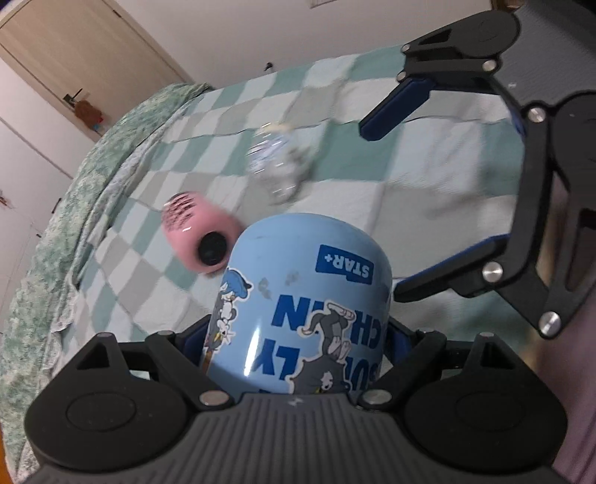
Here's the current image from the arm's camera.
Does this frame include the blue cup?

yes

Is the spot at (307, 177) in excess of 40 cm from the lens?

no

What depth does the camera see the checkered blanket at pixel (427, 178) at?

24.1 cm

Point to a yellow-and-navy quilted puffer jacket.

no yellow-and-navy quilted puffer jacket in this image

